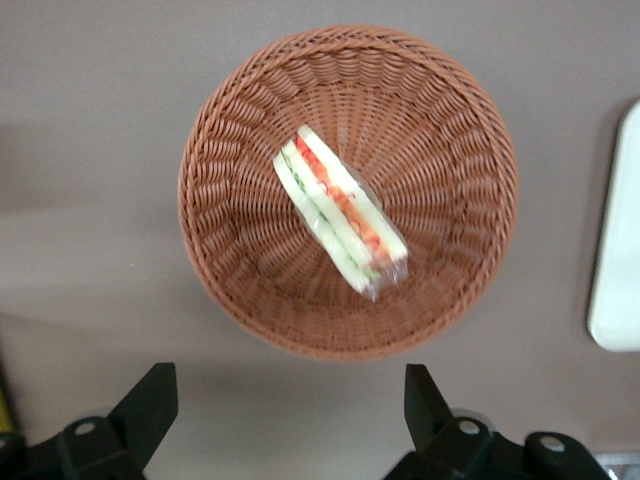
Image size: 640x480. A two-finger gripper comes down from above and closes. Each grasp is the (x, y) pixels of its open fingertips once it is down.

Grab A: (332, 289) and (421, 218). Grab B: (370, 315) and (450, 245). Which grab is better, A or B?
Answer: A

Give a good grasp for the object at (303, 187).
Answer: [[297, 246], [375, 167]]

